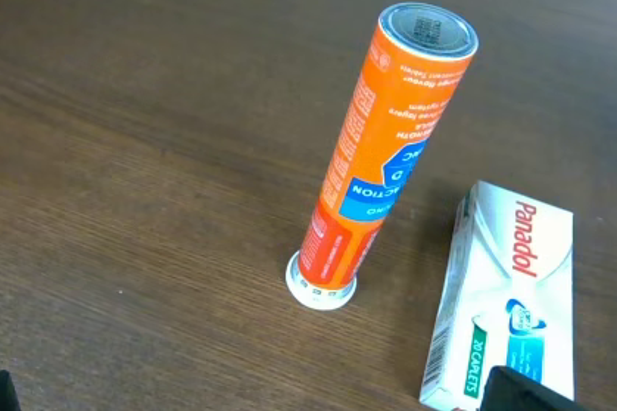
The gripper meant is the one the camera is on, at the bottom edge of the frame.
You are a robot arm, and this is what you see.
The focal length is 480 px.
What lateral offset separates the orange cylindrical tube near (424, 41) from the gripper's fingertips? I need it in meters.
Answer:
right by 0.05
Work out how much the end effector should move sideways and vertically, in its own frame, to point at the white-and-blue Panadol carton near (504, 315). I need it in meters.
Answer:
right by 0.11, down by 0.05
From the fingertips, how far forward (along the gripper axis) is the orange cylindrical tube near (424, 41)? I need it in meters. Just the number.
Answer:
0.07
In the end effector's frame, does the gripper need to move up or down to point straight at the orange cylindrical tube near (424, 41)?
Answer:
up
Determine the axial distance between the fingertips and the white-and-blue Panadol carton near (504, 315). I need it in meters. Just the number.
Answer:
0.10
